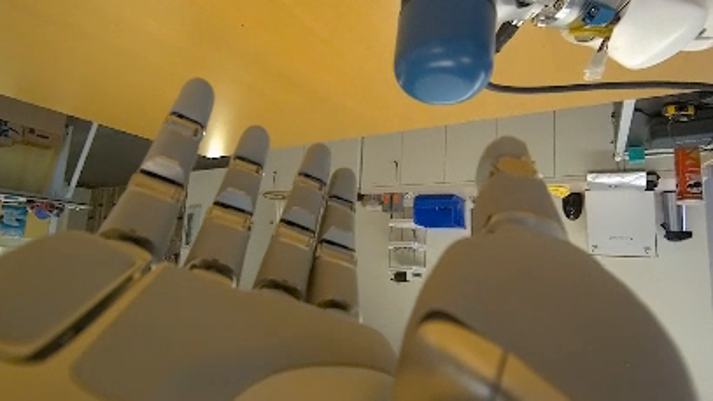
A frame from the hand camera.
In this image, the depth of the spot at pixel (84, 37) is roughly 0.867 m.
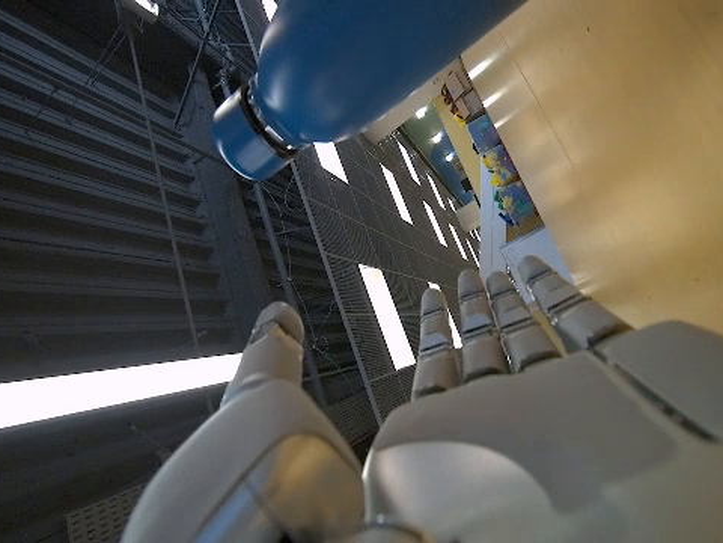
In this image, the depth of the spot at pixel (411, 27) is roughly 0.147 m.
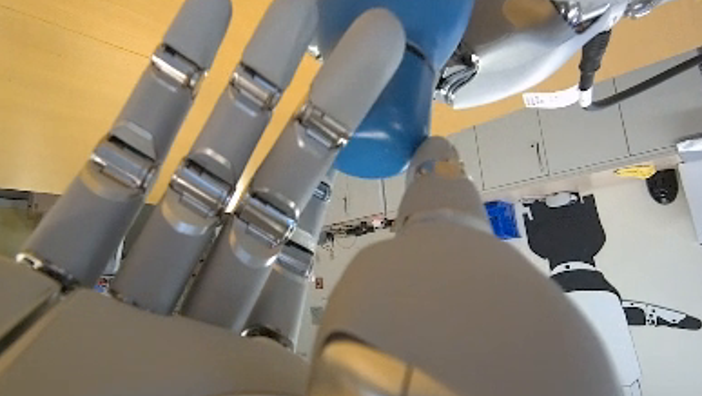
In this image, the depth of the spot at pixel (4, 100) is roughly 0.725 m.
